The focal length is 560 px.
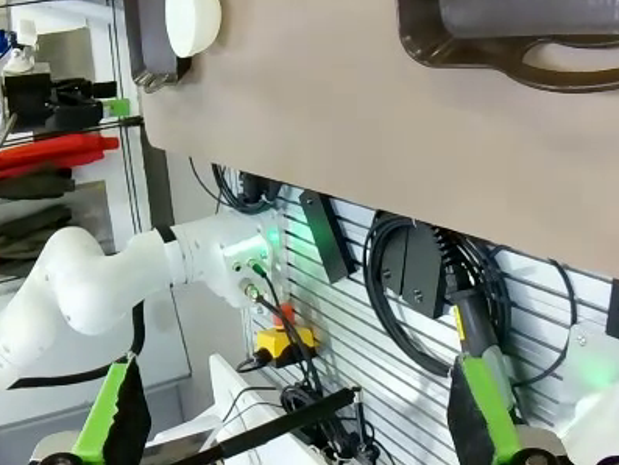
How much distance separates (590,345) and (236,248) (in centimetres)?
65.7

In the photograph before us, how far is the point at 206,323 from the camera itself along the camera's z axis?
393.6 cm

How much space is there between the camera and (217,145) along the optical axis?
798mm

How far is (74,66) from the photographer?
3.703 m

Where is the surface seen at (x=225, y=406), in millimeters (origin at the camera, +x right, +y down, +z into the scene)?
(-189, 397, 1239)

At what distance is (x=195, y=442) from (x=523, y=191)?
35.30 inches

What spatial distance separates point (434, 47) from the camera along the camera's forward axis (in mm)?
376

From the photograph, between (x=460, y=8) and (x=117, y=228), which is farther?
(x=117, y=228)

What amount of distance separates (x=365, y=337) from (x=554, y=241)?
20.42 inches

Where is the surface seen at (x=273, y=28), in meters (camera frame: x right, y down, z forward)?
(-0.038, -0.224, 0.594)

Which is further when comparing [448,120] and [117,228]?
[117,228]

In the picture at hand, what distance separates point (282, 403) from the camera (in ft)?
3.389

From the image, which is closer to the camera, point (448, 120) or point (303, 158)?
point (448, 120)

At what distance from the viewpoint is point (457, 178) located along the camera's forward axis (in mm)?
413

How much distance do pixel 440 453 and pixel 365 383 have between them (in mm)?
183

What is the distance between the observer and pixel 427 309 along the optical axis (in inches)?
26.65

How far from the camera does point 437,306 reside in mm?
660
